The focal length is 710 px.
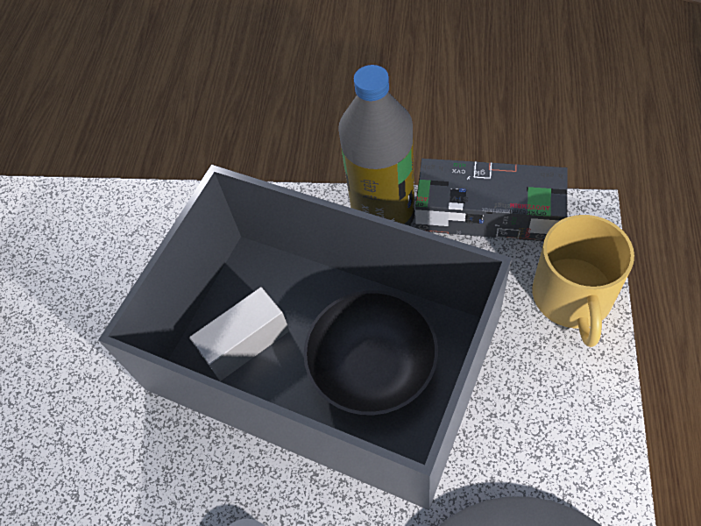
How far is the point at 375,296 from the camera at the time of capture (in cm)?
70.0

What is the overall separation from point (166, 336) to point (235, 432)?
4.61 inches

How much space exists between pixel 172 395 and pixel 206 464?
0.236 ft

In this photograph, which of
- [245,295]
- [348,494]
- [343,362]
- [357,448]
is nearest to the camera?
[357,448]

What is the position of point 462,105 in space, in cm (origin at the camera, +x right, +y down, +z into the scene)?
(27.1, -38.2, 172.5)

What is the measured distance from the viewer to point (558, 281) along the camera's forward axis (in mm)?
646

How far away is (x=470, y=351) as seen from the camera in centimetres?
56.9

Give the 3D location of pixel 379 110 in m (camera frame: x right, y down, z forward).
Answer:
(0.026, -0.135, 0.629)

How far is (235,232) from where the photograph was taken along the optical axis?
0.771 meters

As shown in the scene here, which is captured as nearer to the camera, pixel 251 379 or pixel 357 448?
pixel 357 448

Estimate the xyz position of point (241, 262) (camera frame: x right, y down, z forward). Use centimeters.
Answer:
(-11.8, 0.0, 77.1)

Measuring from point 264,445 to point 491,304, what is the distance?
25.4cm

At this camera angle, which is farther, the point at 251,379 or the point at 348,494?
the point at 251,379

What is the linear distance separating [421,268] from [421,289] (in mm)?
43

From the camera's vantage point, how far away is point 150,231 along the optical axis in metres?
0.807

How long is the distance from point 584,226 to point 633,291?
83.2 centimetres

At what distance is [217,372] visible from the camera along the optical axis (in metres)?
0.685

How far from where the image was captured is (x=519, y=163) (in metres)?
1.621

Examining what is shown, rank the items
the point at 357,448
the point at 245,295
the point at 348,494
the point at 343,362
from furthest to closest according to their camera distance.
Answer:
the point at 245,295 → the point at 343,362 → the point at 348,494 → the point at 357,448

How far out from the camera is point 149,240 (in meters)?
0.800

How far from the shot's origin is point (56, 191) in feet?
2.785

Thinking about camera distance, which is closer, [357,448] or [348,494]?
[357,448]

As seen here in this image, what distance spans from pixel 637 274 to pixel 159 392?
1090 millimetres
